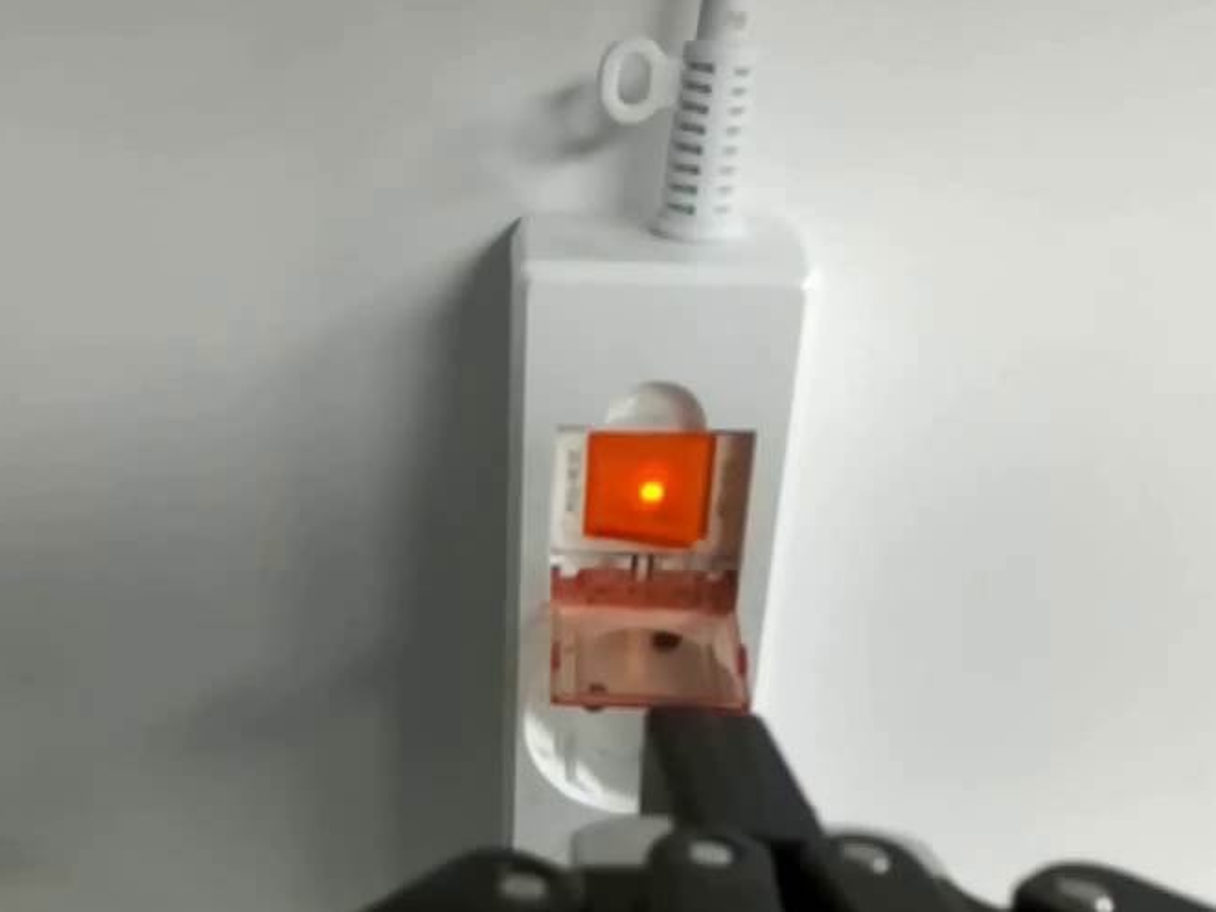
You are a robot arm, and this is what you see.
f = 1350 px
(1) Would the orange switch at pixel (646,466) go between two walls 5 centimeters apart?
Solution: yep
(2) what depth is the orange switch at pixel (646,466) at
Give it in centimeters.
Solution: 22.7 centimeters
